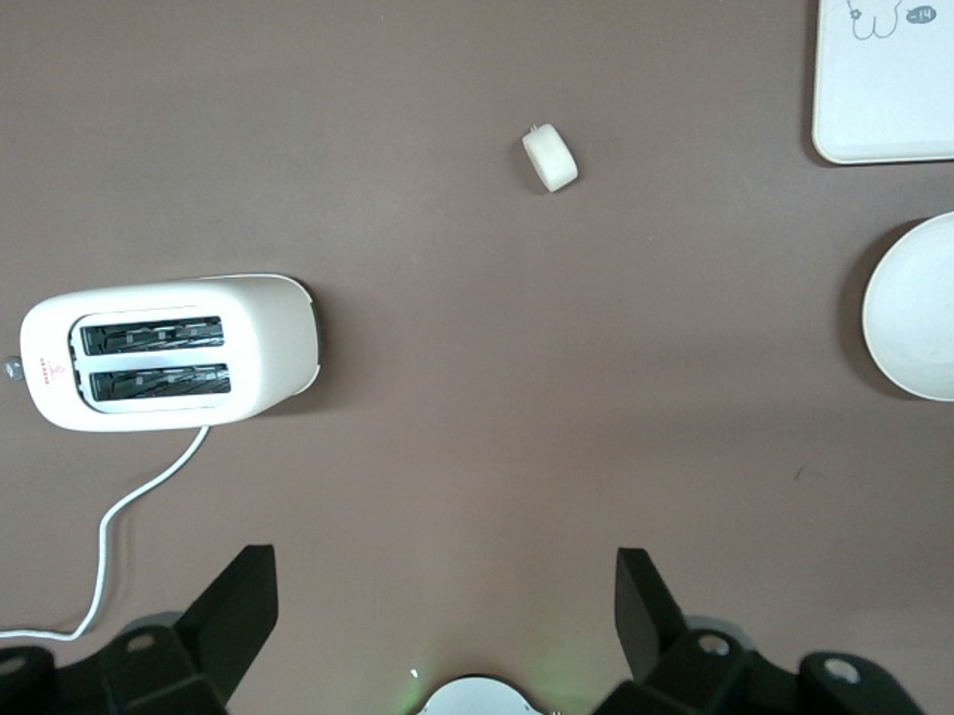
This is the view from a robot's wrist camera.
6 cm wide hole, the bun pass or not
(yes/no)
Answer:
yes
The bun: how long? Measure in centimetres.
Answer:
6.7
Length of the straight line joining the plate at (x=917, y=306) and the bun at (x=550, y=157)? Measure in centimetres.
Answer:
42.5
